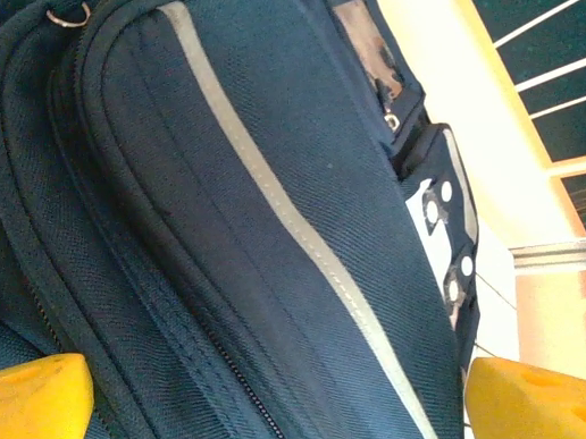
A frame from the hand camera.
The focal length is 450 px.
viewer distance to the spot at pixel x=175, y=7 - 0.133m
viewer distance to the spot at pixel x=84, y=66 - 0.110m
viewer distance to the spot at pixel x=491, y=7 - 0.409m
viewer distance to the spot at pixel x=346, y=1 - 0.305m
